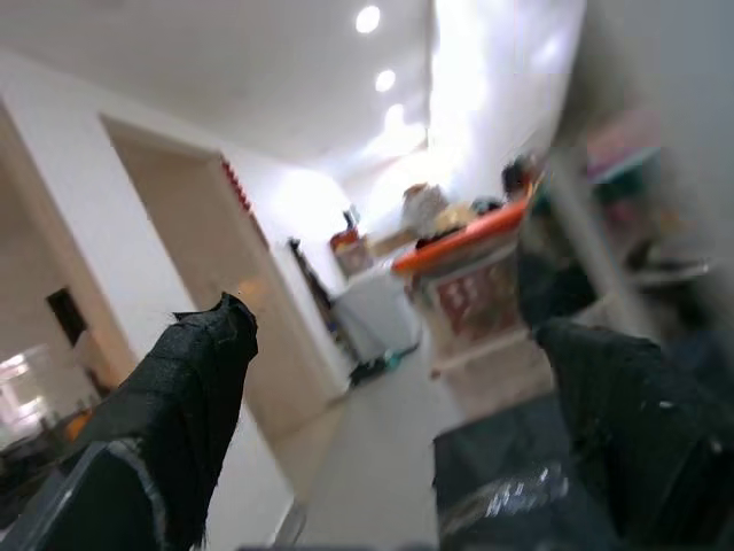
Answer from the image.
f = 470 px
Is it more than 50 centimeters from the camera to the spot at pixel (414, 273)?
yes

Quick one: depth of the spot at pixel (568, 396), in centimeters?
9.2 centimeters

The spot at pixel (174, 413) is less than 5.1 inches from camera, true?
yes

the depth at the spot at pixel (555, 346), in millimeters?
98 millimeters

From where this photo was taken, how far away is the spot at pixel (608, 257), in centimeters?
105.7 centimeters

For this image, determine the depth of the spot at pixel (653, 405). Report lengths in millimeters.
69 millimeters

